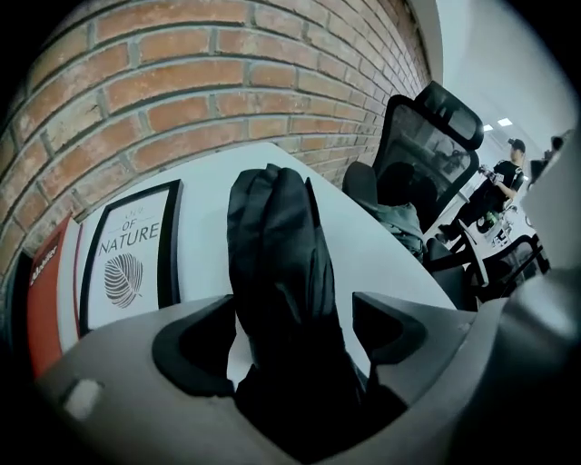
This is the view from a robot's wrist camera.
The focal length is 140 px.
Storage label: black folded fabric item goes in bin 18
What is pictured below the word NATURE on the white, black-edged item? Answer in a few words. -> A dark leaf
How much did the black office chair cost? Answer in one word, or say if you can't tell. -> Unknown; the photo can't tell its price.
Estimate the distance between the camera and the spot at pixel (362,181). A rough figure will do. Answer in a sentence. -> The distance from the camera to the spot at pixel (362,181) is 301mm.
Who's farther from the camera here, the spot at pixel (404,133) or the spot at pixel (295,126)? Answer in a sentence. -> As for the spot at pixel (404,133) and the spot at pixel (295,126), the farther away is the spot at pixel (404,133).
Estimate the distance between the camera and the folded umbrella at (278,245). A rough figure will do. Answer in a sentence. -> The camera is separated from the folded umbrella at (278,245) by 82mm.
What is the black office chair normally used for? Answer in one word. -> Sitting
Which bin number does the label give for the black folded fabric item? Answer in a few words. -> Bin 18
